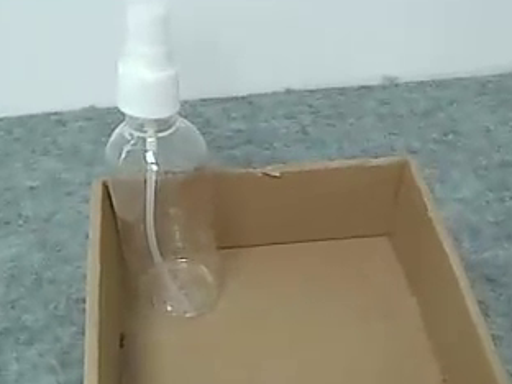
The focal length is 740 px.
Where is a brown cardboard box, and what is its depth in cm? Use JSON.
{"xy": [345, 315], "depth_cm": 41.6}
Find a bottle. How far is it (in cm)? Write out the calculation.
Location: (156, 150)
Edge pixels: (110, 163), (207, 152)
Size in pixels = √((207 − 110)² + (163 − 152)²) = 98 px
Physical size ≈ 4.7 cm
Depth = focal length × physical size / size in pixels = 740 × 4.7 / 98 = 35.5 cm
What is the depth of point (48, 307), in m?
0.398
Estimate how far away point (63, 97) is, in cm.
53.9
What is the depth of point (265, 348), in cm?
39.6
